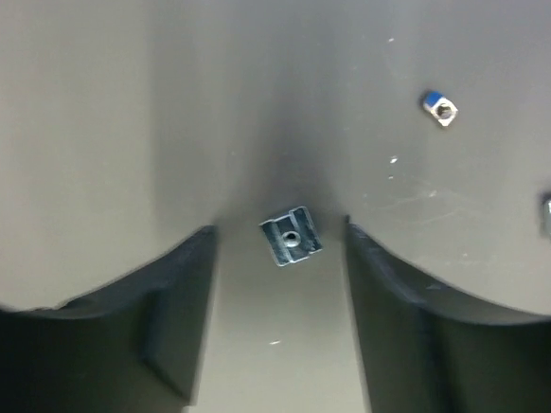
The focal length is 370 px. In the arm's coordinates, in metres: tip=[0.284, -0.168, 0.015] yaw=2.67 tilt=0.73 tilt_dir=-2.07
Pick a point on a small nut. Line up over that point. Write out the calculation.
Small nut: at (443, 110)
Spot straight below the gripper: (278, 233)
Error right in the image ≈ 0.063 m
Error up in the image ≈ 0.048 m
Image right, in the arm's axes = (cos(yaw), sin(yaw)) = (cos(2.67), sin(2.67)) = (-0.891, 0.454)
Image up, in the arm's axes = (-sin(yaw), cos(yaw)) = (-0.454, -0.891)
Move = error right × image right + error up × image up = 0.063 × (-0.891, 0.454) + 0.048 × (-0.454, -0.891) = (-0.078, -0.014) m
Goal = tip + move = (0.284, -0.168) + (-0.078, -0.014) = (0.206, -0.182) m
Distance to move = √((-0.078)² + (-0.014)²) = 0.079 m
Lined up to begin with (within 0.02 m)? 0.079 ≥ 0.02, so no
